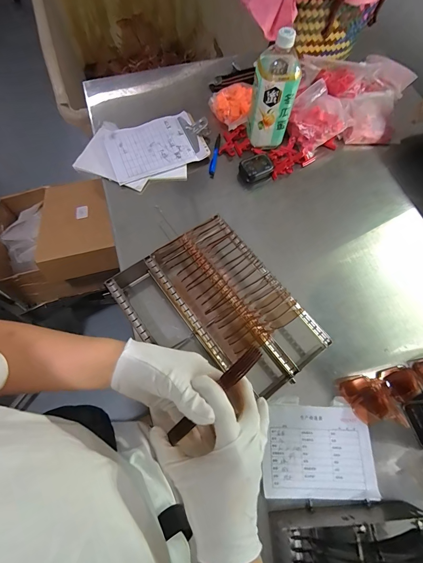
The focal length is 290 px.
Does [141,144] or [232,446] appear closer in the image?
[232,446]

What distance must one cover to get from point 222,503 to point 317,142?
71.2 centimetres

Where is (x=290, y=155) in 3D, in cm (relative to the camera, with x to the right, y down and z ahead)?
(18.5, -29.7, 68.8)

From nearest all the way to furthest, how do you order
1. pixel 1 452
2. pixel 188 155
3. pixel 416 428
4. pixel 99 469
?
pixel 1 452, pixel 99 469, pixel 416 428, pixel 188 155

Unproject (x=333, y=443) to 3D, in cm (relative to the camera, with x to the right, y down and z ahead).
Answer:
(19.4, 25.8, 46.4)

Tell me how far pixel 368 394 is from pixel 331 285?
0.664 ft

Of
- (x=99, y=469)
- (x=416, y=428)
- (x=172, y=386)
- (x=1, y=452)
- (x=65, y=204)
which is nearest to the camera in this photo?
(x=1, y=452)

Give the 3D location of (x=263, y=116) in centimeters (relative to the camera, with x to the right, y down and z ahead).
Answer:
(10.8, -34.6, 61.1)

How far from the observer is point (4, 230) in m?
0.927

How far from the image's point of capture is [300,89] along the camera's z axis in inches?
27.91

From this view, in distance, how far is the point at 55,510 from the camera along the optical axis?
201 millimetres

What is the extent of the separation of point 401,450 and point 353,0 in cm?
88.1

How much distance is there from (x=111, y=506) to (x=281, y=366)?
11.86 inches

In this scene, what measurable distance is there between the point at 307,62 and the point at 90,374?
2.668ft

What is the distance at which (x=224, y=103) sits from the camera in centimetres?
69.7

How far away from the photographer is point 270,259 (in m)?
0.587

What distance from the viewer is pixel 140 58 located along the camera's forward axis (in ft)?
4.738

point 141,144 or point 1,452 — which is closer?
point 1,452

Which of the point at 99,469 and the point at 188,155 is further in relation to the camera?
the point at 188,155

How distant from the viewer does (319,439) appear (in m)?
0.465

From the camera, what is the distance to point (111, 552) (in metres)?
0.208

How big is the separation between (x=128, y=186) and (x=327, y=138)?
0.470m

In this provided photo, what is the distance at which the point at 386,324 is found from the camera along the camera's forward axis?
1.808 ft
